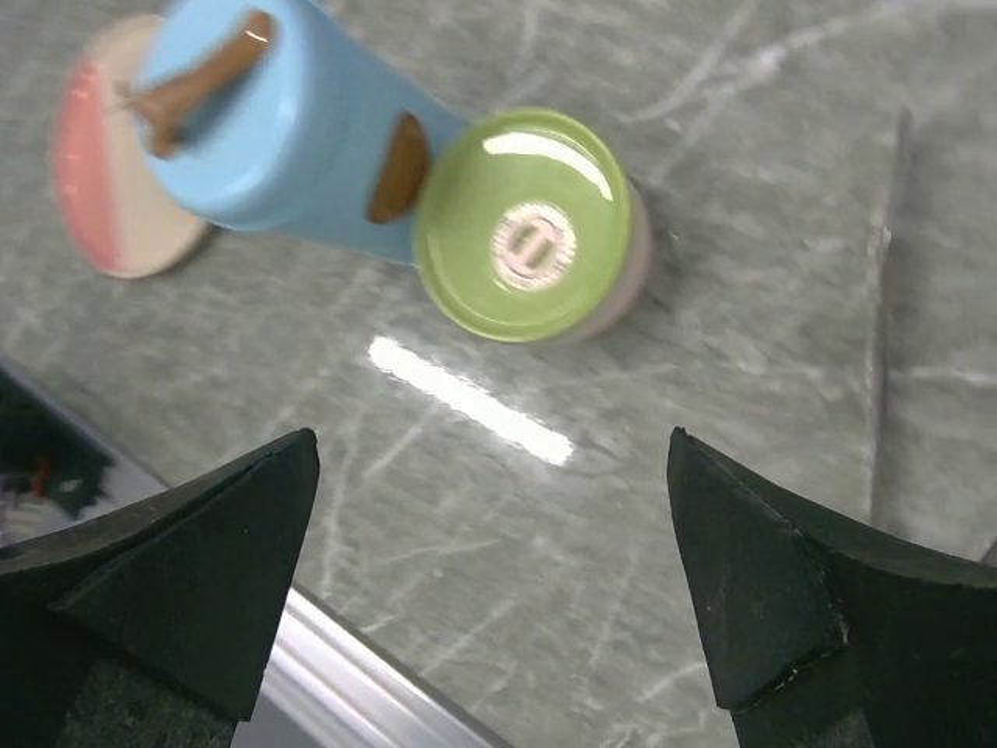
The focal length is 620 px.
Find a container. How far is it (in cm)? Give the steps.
Pixel: (535, 248)
Edge pixels: (534, 109), (534, 342)
Apparent size = 342 − 109 = 233 px
True size ≈ 11.3 cm
Depth = focal length × true size / apparent size = 620 × 11.3 / 233 = 30.1 cm
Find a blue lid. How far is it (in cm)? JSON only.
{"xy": [243, 167], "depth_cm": 25.4}
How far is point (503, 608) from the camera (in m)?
0.392
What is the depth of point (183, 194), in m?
0.269
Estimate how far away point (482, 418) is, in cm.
39.4
